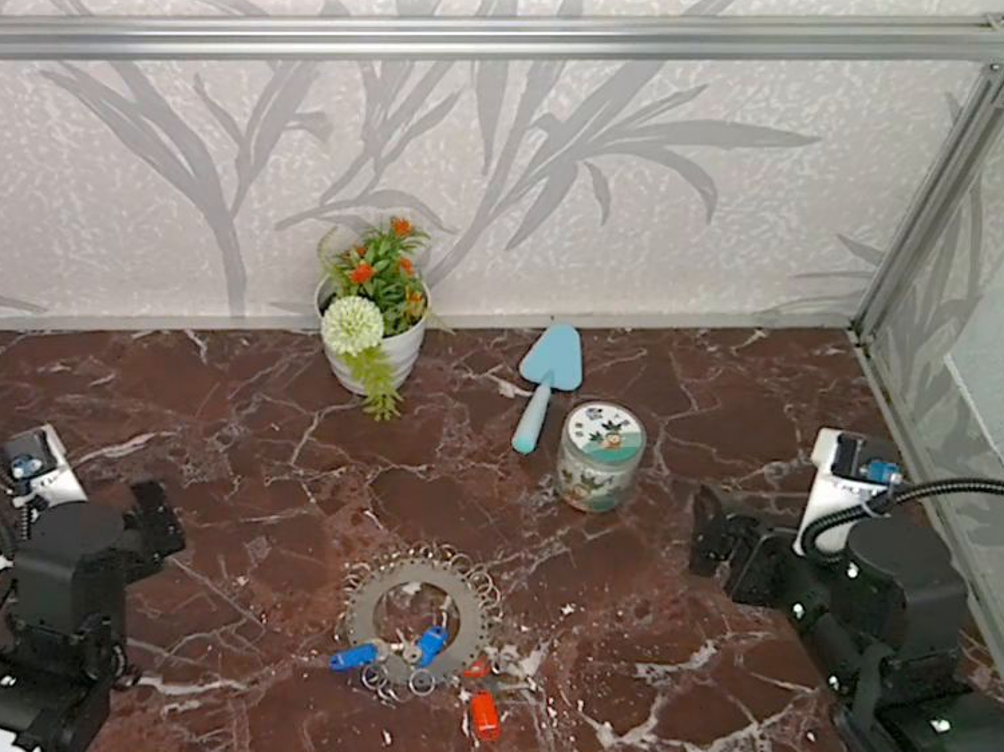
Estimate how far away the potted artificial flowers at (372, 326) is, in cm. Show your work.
Actual size ≈ 20.4 cm
Edge pixels: (372, 233), (372, 418)
Size in the image = 418 - 233 = 185 px
Focal length ≈ 990 px
Depth = focal length * actual size / size in the image = 990 * 20.4 / 185 = 109.2 cm
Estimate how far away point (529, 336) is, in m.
1.23
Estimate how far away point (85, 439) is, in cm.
113.1
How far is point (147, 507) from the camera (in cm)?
76.1
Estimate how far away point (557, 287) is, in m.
1.25
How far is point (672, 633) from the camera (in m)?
0.98
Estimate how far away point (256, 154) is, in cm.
110.3
